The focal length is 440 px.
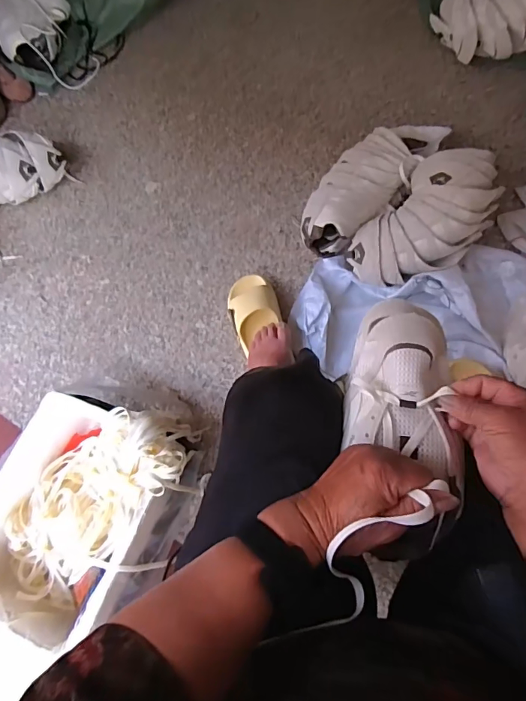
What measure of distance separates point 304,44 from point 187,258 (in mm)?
773

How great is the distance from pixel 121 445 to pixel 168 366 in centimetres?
26.0

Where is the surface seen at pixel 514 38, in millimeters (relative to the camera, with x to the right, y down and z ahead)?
(628, -779, 1055)

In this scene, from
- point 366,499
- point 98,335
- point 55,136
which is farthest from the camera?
point 55,136

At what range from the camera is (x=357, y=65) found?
1.198m

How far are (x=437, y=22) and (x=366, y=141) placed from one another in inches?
19.69

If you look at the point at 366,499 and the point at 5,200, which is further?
the point at 5,200

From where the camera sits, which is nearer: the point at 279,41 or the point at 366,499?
the point at 366,499

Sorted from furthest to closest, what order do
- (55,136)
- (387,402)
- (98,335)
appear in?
(55,136)
(98,335)
(387,402)

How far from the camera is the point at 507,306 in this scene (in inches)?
35.04

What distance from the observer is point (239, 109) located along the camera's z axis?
1175mm

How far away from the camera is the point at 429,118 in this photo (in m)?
1.121

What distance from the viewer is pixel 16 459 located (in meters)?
0.741

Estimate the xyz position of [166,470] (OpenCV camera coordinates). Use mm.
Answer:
(-145, 180, 671)

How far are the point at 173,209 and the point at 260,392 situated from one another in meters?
0.759

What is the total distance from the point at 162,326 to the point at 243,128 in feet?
1.940

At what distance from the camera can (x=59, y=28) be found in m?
1.233

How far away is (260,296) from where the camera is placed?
2.917 feet

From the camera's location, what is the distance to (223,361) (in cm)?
92.3

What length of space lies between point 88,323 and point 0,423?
269 mm

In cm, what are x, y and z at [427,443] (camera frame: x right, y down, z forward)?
(14.7, 8.2, 38.9)

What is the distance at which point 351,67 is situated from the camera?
1.196 metres

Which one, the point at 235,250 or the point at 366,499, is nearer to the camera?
the point at 366,499
